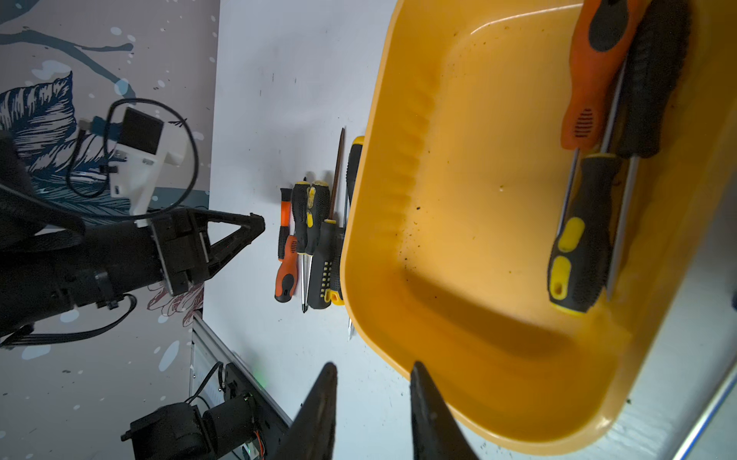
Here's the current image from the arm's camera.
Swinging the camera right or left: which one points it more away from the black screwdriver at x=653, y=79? left
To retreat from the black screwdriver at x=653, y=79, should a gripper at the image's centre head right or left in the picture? left
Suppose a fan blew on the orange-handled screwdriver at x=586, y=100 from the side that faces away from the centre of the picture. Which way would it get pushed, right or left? left
